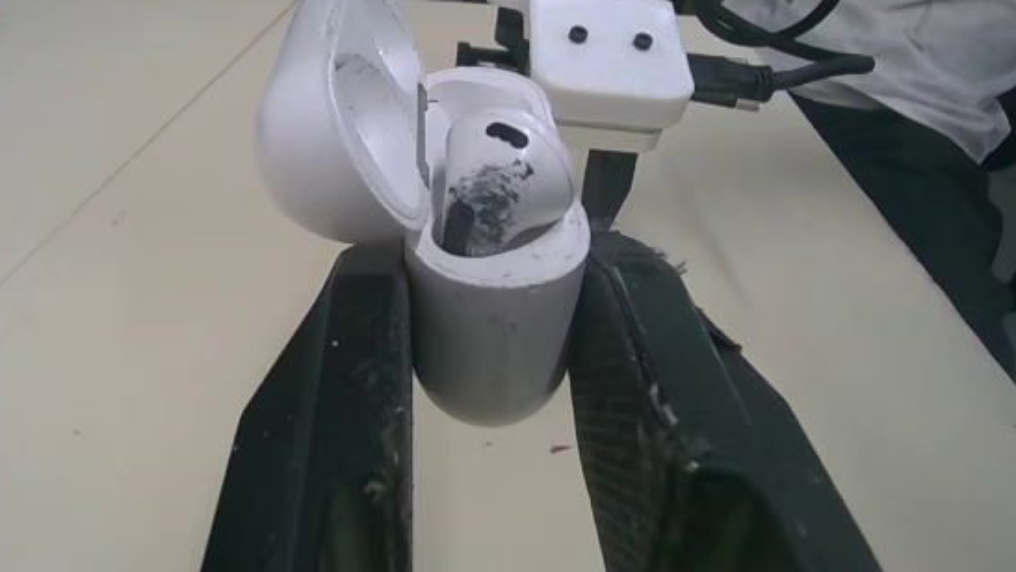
gripper aperture needed for the earbud? Tell me briefly. Answer: Best guess: 1.4 cm.
Tell me the distance from the camera to the earbud. Tell me briefly. Answer: Depth: 7.7 cm.
